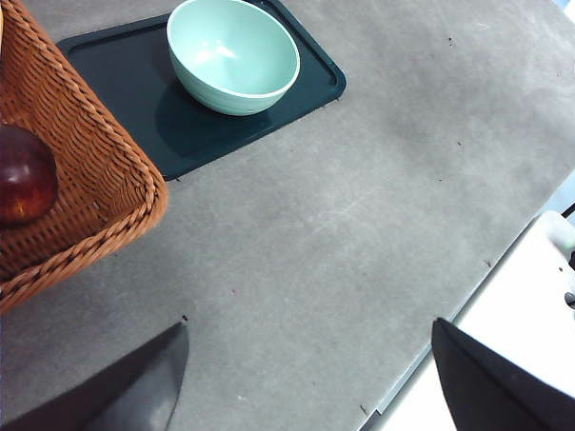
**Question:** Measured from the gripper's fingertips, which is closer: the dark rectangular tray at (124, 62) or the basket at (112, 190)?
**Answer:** basket

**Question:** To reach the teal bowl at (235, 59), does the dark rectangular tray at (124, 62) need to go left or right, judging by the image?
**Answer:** right

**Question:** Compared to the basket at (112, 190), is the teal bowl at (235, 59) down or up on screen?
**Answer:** up

